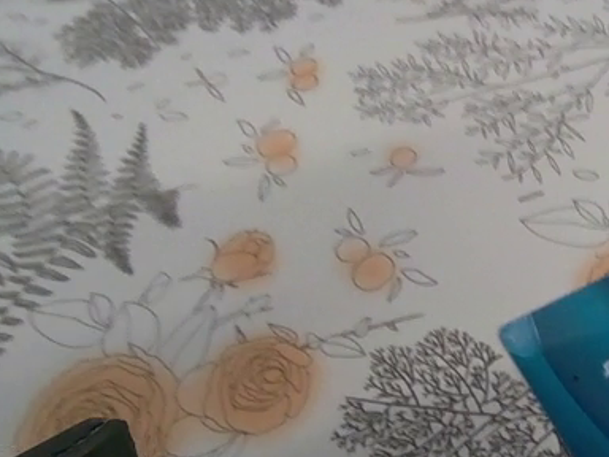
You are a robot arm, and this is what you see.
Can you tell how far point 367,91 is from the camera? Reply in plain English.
Point 367,91 sits about 9.3 in away.
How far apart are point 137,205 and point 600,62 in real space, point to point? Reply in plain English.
They're about 6.3 in apart.
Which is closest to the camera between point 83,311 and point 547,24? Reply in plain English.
The closer one is point 83,311.
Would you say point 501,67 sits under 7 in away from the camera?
No
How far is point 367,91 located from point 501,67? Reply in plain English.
Around 1.9 in, point to point.
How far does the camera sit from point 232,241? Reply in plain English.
Roughly 8.3 in from the viewpoint.
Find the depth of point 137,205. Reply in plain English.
9.0 in.
